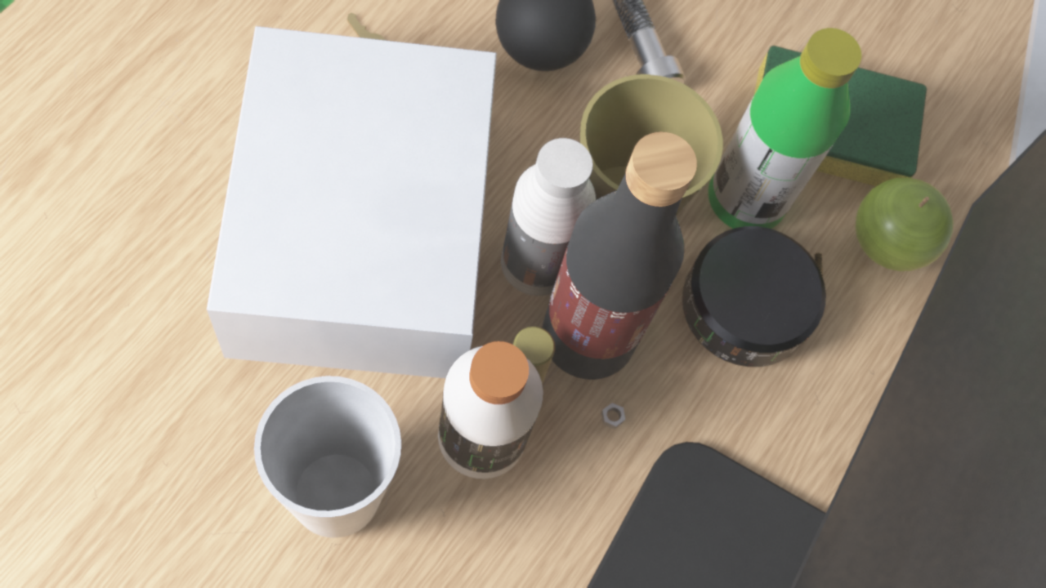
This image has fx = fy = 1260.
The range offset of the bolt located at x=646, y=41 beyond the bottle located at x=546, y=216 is 5.8 in.
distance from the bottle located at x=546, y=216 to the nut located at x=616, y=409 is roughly 5.5 in
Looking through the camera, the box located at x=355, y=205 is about 28.2 in away.
